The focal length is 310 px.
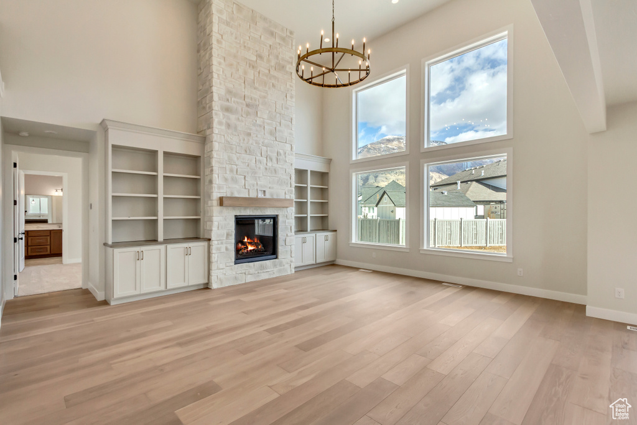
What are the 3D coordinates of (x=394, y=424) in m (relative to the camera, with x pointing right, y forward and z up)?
(0.45, 1.88, -1.27)

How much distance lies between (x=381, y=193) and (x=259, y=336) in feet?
14.7

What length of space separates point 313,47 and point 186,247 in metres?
5.25

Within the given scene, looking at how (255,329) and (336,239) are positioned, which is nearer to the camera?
(255,329)

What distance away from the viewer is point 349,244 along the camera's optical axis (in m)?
7.36

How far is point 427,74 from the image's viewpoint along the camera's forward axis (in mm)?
5977

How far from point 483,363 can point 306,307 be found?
2171mm

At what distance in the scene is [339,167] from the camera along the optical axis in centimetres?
755

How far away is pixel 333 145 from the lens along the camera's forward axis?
7699 millimetres

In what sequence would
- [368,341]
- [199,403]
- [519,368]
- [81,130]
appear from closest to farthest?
[199,403], [519,368], [368,341], [81,130]

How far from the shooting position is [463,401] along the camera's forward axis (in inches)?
82.9

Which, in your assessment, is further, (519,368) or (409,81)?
(409,81)

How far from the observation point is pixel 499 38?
5.11 metres

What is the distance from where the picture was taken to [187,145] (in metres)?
5.31

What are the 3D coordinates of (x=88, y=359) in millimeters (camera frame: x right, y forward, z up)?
(-2016, 2734, -1284)

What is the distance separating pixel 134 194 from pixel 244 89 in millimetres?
2637

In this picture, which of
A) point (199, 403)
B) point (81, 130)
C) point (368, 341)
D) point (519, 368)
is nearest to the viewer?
point (199, 403)

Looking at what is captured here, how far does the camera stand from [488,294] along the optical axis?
15.8 feet

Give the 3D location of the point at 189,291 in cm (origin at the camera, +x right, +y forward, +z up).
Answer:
(-211, 512, -129)

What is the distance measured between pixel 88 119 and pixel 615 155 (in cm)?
687

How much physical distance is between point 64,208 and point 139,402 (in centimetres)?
750

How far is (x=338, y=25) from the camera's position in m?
6.23

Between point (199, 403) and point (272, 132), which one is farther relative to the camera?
point (272, 132)
